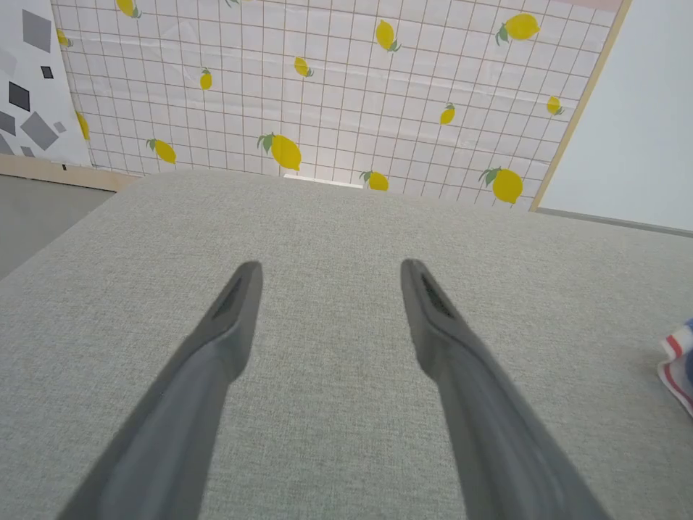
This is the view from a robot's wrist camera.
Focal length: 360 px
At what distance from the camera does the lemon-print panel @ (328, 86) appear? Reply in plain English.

794 mm or so.

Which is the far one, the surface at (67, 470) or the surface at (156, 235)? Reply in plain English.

It's the surface at (156, 235).

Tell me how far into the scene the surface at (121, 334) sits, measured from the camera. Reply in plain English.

Approximately 220 mm.

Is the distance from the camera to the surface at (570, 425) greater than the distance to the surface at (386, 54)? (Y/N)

N.

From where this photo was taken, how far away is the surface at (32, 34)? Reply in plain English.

That's 733 mm.

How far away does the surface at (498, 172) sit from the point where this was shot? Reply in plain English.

Roughly 894 mm.

